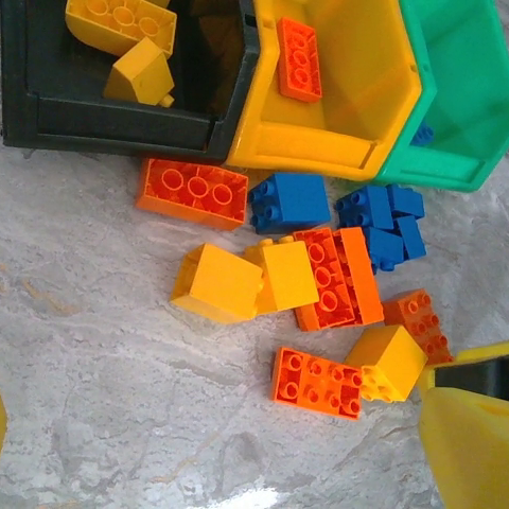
Operator: To turn away from the yellow lego at 389,360, should the wrist camera pan right or left?
(A) right
(B) left
Robot: (B)
Operator: Should someone push the yellow brick at 288,288 rightward, as the camera sees it, to bring it within the gripper's reach?
(A) no
(B) yes
Robot: (A)
Operator: Should a person facing the camera turn left to look at the yellow-orange container at 381,74?
(A) no
(B) yes
Robot: (B)
